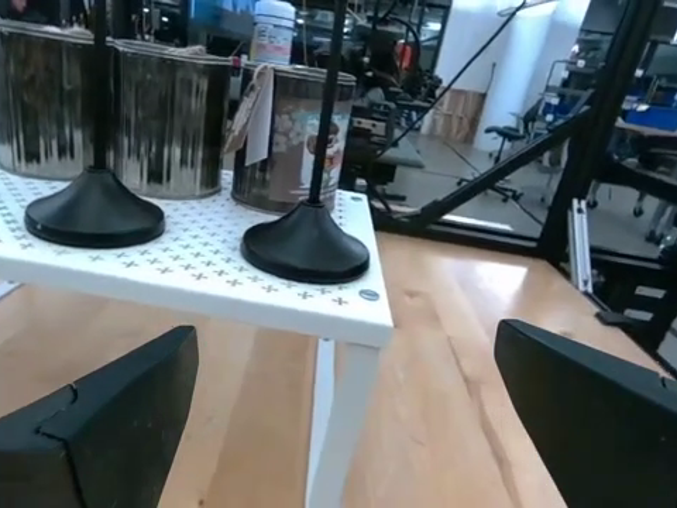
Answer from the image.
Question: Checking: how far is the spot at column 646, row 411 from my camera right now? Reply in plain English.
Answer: The spot at column 646, row 411 lies at roughly 6.9cm from the camera.

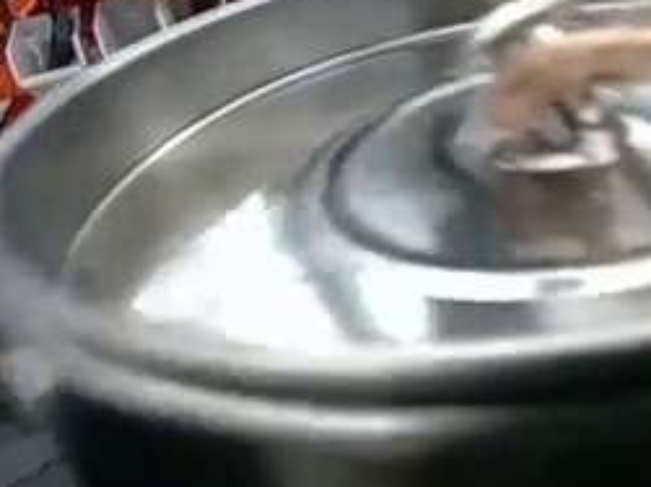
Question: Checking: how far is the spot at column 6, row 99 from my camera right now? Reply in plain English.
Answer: The spot at column 6, row 99 lies at roughly 246.0cm from the camera.

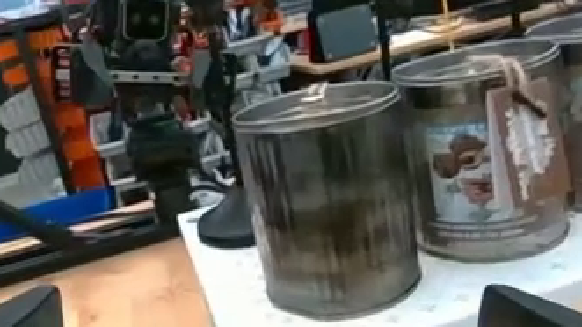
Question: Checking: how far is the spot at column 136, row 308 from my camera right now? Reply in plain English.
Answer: The spot at column 136, row 308 lies at roughly 56.8cm from the camera.

